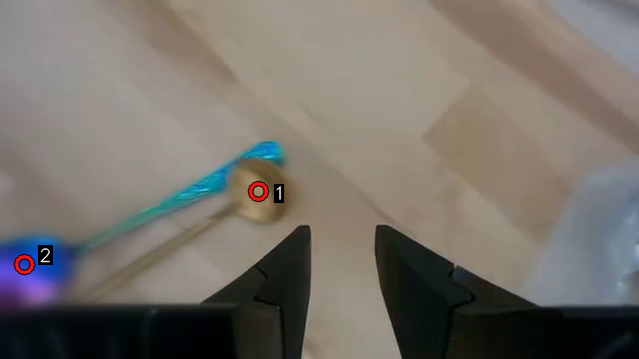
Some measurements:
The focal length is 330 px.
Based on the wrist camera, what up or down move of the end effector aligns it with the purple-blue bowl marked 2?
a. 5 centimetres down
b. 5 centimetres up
a.
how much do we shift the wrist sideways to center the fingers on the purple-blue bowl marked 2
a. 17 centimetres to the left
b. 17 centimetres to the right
a.
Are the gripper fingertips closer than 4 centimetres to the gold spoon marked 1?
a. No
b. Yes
a.
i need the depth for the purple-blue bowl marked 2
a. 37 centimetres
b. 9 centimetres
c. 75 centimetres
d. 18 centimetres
d.
